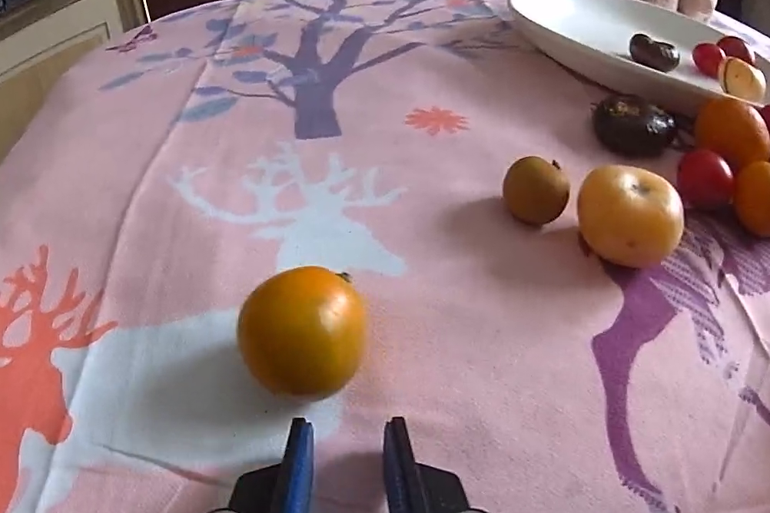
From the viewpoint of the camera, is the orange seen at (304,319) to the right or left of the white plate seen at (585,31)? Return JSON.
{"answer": "left"}
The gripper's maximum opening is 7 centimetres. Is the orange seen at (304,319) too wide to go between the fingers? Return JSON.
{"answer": false}
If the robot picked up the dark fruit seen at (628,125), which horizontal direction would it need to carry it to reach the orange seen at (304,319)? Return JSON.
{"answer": "left"}
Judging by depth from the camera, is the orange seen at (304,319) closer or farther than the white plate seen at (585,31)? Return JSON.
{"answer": "closer"}
